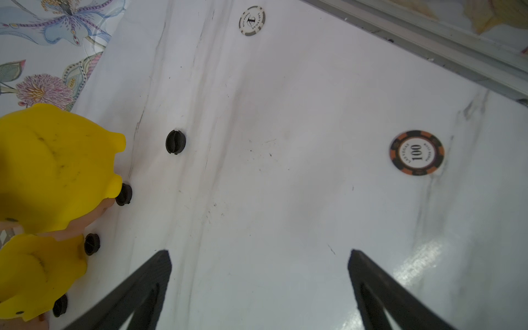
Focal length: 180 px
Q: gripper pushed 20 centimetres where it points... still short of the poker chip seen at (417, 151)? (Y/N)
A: N
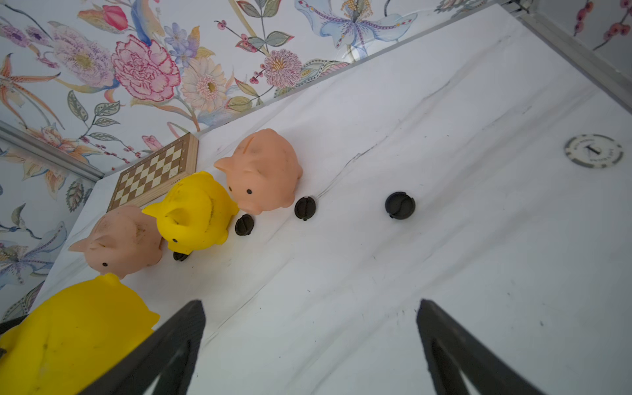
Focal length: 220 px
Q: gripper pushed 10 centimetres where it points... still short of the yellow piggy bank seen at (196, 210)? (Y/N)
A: Y
